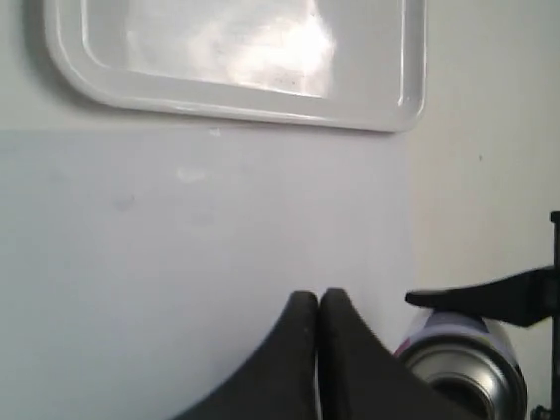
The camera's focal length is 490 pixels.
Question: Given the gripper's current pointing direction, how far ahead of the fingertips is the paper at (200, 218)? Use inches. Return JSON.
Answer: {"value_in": 6.3}

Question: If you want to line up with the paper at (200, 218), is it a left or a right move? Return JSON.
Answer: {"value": "left"}

